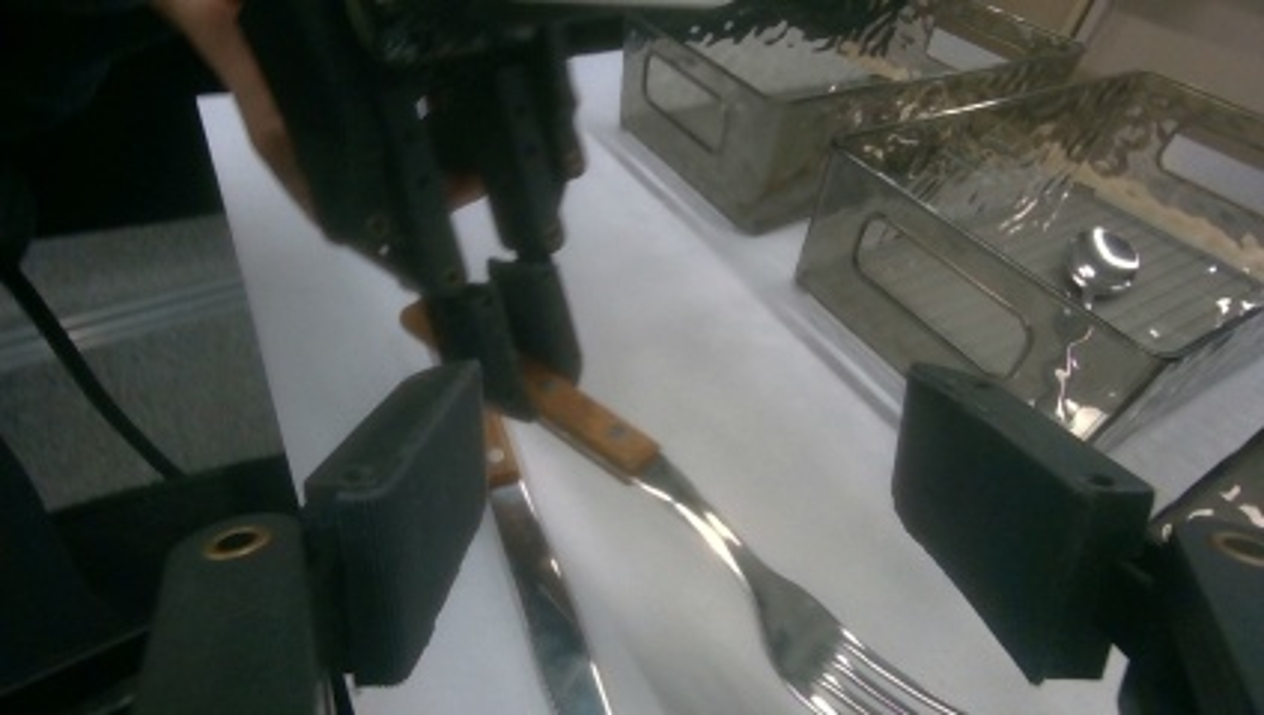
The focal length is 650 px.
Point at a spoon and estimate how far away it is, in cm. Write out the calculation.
Position in the image: (1104, 260)
Edge pixels: (1086, 229), (1118, 293)
Apparent span = sqrt((1118 - 1086)**2 + (293 - 229)**2) = 72 px
Real span ~ 3.8 cm
Depth = focal length * real span / apparent span = 650 * 3.8 / 72 = 34.3 cm
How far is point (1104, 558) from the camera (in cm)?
6.6
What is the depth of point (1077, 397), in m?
0.221
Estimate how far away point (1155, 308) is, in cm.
34.1
